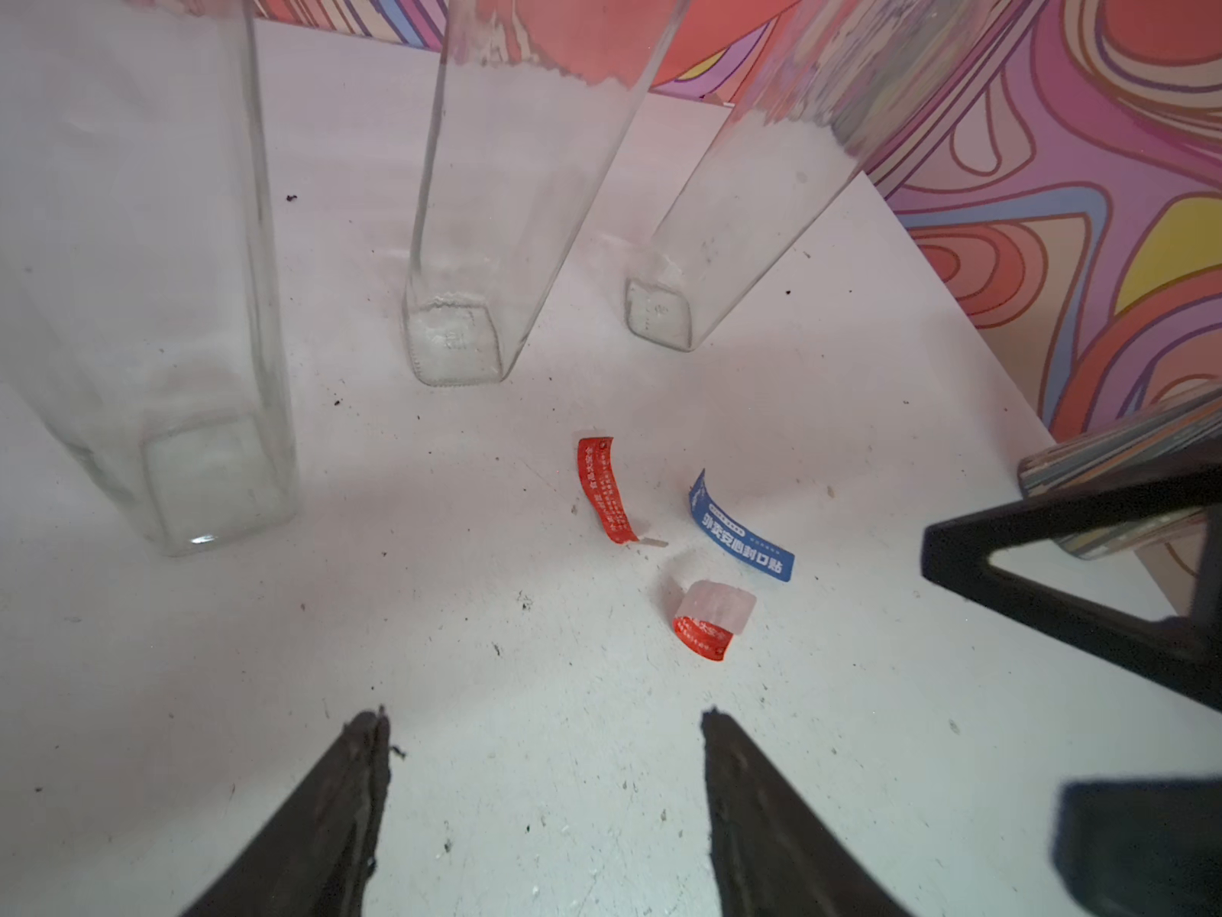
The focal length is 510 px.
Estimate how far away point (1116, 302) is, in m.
0.481
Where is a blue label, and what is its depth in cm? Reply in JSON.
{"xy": [735, 539], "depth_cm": 29.1}
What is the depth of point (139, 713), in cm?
17.4
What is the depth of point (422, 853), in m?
0.183
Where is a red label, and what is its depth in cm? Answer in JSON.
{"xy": [593, 453], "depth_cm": 27.9}
